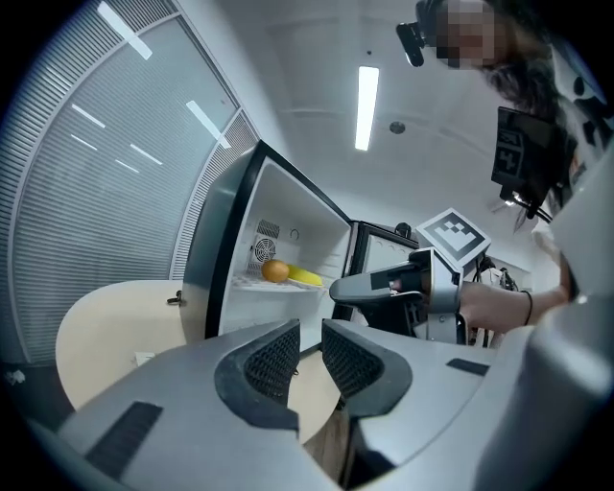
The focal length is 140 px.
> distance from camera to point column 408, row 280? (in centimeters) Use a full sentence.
Relative to the camera, point column 408, row 280 sits at a depth of 13.3cm.
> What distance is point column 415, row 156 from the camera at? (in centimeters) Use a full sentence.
Point column 415, row 156 sits 212.2cm from the camera.
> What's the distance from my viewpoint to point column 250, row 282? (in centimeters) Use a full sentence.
The camera is separated from point column 250, row 282 by 31.5cm.
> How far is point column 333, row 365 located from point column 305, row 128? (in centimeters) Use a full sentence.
From point column 333, row 365 to point column 305, row 128 it is 309.6cm.
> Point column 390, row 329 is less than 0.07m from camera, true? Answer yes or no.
No.
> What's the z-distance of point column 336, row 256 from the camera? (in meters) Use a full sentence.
The range from the camera to point column 336, row 256 is 0.499m.
